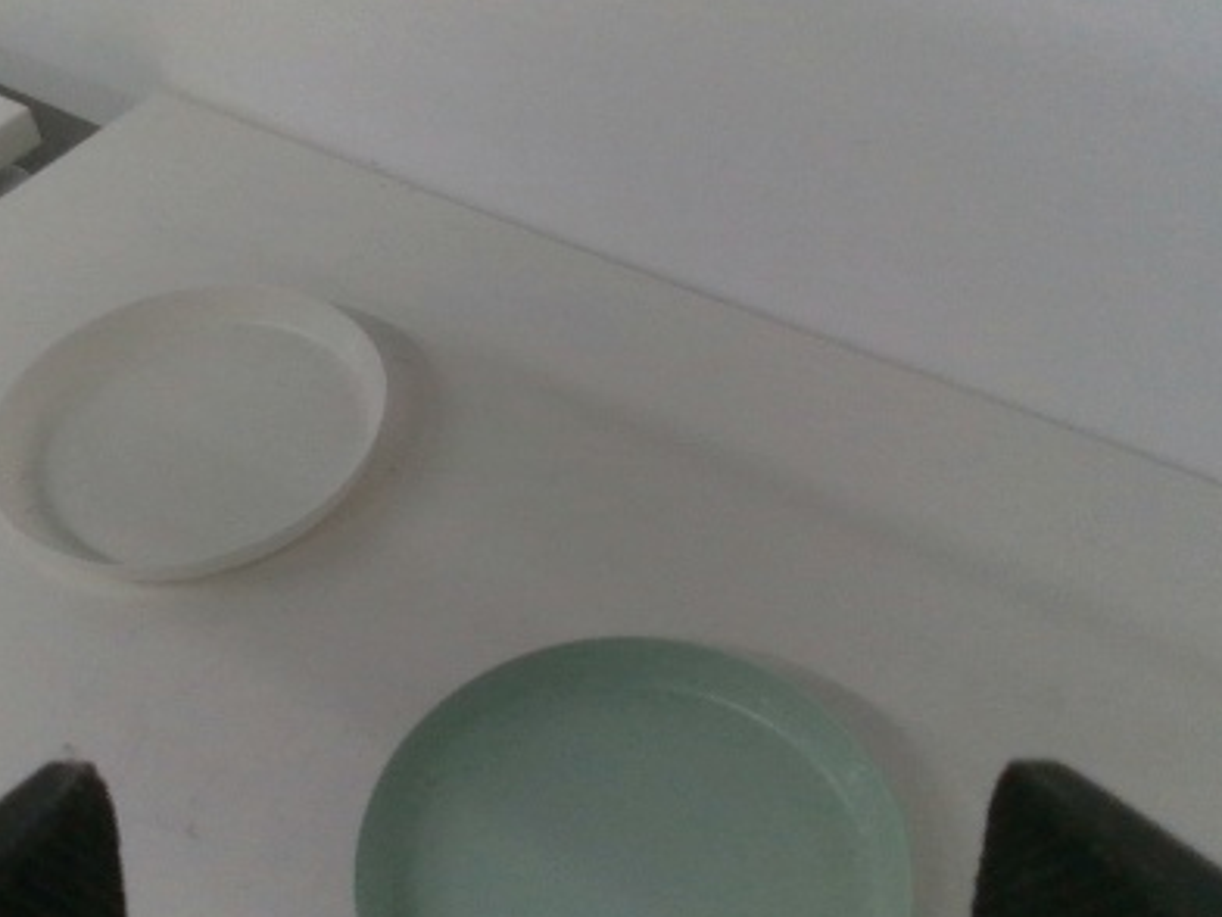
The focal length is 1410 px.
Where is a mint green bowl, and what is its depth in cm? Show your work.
Pixel: (637, 853)
Edges: (360, 848), (905, 848)
Size in pixels = 905 - 360 = 545 px
True size ≈ 18.8 cm
Distance from the camera = focal length × true size / size in pixels = 1410 × 18.8 / 545 = 48.6 cm
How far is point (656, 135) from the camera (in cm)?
65.4
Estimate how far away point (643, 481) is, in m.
0.62
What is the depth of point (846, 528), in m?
0.59
